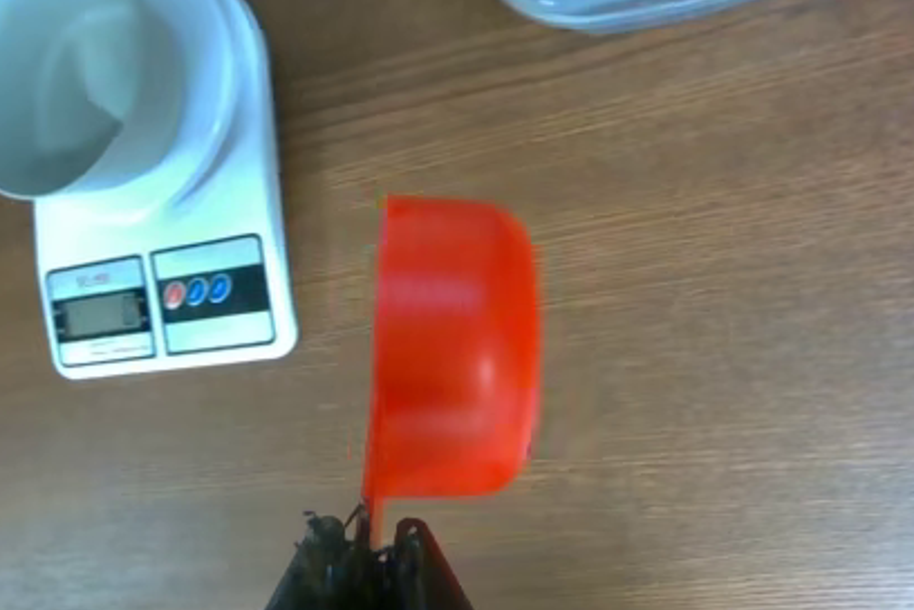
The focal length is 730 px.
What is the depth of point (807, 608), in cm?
28.5
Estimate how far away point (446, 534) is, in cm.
34.1
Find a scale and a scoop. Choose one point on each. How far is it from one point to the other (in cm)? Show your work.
Scale: at (160, 252), depth ≈ 38.3 cm
Scoop: at (455, 326), depth ≈ 9.5 cm
Offset across the image ≈ 12.8 cm
Depth offset = 38.3 - 9.5 = 28.8 cm
Straight-line distance = √(offset across the image² + depth offset²) = √(12.8² + 28.8²) = 31.5 cm
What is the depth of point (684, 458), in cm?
30.5
